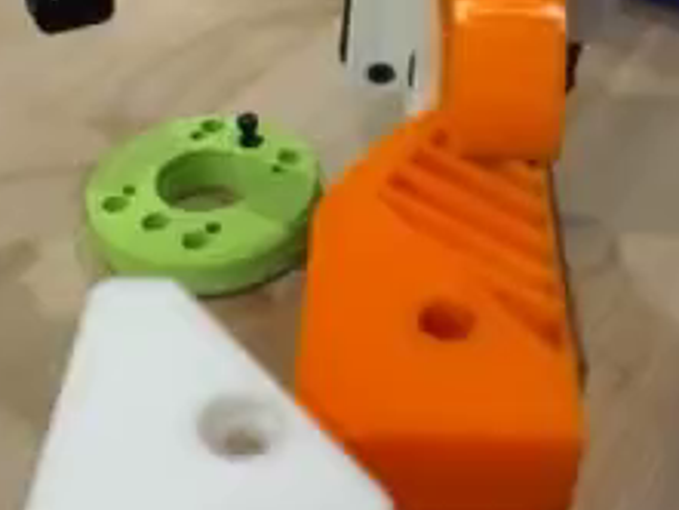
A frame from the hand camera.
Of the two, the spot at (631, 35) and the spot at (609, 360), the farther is the spot at (631, 35).
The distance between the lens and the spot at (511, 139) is 18 cm.
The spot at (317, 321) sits 16 cm from the camera.
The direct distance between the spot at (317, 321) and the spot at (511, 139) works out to 5 cm.
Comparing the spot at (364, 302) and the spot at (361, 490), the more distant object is the spot at (364, 302).
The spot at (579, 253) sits 42 cm from the camera.
